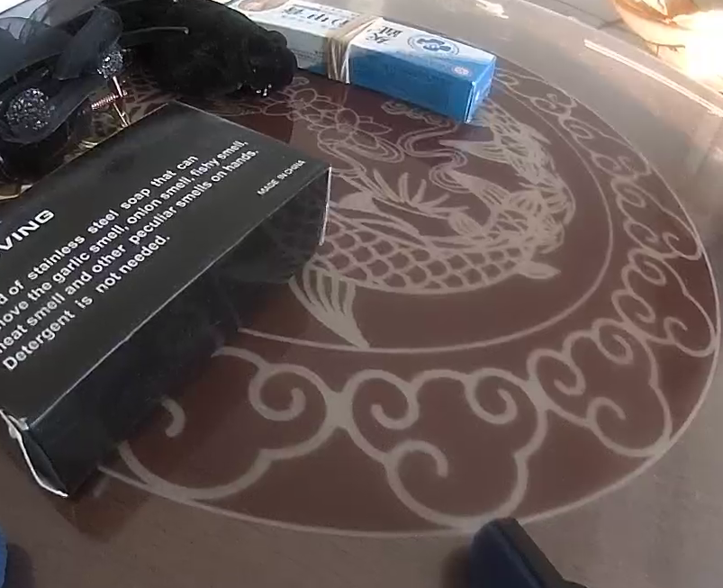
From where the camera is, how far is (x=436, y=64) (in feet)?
0.77

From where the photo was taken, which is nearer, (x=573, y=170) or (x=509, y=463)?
(x=509, y=463)

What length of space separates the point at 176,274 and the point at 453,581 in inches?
3.59

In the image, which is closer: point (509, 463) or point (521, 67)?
point (509, 463)

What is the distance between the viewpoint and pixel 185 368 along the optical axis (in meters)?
0.13

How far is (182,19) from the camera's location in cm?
20.2

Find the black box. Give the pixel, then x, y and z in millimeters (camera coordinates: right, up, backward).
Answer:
[116, 282], at (-52, 3, -111)

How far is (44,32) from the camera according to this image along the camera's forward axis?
144 mm

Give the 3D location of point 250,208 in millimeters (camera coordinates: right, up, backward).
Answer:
(-26, 21, -132)

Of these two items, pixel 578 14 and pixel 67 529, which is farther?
pixel 578 14

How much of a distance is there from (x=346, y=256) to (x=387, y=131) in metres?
0.09

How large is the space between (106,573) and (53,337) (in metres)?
0.05

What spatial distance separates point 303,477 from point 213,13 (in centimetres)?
18.6

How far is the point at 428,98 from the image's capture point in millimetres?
242

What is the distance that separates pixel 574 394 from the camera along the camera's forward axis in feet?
0.50

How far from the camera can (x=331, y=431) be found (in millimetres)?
130

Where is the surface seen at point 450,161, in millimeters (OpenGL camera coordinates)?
(38, 54, -223)

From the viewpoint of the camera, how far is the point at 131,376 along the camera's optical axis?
10.8 centimetres
